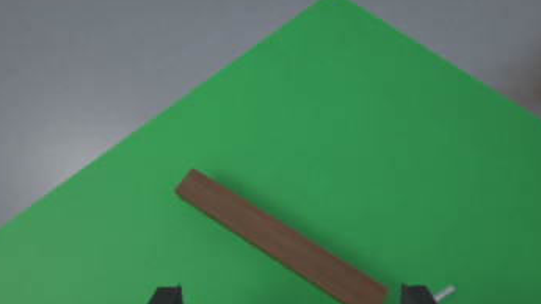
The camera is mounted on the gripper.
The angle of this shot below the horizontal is 64 deg.
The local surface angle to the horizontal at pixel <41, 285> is 0 deg.
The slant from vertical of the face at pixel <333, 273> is 90 deg.
